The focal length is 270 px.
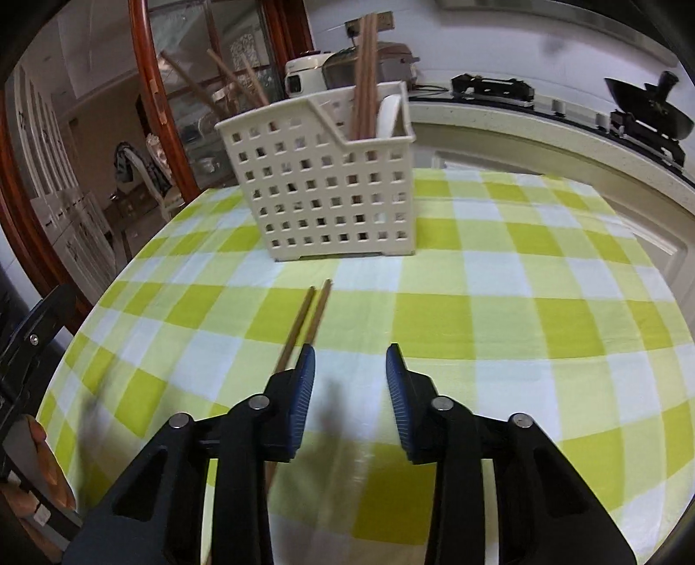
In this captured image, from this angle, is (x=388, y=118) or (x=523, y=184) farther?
(x=523, y=184)

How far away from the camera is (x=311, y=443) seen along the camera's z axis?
133 mm

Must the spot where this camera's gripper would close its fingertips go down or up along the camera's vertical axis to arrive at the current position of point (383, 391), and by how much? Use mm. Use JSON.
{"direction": "down", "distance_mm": 25}

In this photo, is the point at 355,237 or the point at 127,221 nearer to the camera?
the point at 355,237

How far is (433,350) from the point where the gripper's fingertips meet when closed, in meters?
0.06

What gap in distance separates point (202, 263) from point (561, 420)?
0.38 meters

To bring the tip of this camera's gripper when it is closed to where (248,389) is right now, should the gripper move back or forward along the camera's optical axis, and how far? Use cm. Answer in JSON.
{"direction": "forward", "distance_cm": 3.5}

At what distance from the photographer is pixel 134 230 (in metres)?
2.97

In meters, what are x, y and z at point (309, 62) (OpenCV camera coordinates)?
(-0.159, -0.881, 0.767)

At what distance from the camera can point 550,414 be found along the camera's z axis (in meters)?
0.11

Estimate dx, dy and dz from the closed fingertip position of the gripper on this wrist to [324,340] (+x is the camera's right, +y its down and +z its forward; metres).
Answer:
(-0.019, 0.000, 0.056)

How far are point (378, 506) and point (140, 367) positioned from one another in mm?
232

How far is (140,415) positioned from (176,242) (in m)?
0.30

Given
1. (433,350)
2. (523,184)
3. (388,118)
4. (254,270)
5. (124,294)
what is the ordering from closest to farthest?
(433,350) < (388,118) < (254,270) < (124,294) < (523,184)

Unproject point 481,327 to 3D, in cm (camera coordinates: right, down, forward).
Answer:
(9.2, 2.8, 16.9)

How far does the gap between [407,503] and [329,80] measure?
1.00 m

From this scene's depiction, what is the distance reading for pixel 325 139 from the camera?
17.0 cm

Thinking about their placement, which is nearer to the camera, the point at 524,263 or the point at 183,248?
the point at 524,263

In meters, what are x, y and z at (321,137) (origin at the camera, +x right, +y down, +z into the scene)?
(-0.020, -0.107, 0.170)

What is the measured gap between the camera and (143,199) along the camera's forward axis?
3.92m

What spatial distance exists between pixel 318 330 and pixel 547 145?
1.540 ft

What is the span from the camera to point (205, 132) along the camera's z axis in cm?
92.8

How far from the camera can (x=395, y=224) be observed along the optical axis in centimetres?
21.4

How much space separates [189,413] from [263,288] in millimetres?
129

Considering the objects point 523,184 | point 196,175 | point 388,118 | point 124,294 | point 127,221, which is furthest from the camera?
point 127,221

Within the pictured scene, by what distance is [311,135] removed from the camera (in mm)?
168

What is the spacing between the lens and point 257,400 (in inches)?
3.04
